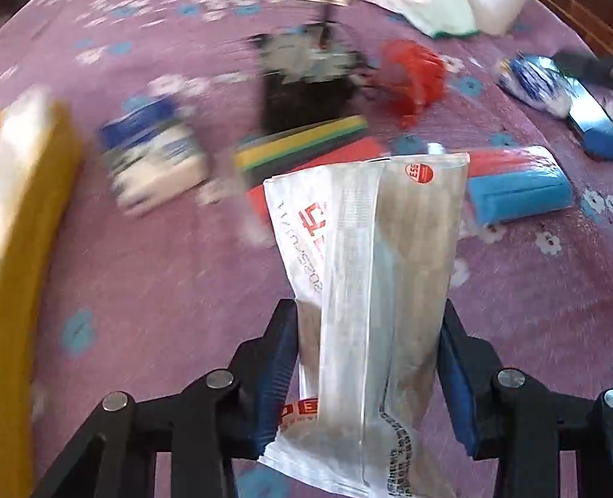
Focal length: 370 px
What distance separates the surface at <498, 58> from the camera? About 30.1cm
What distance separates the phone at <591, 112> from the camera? About 26.1cm
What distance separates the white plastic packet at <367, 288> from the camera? About 8.7cm
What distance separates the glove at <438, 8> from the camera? About 30.3cm
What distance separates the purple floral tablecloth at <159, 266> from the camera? About 17.9cm
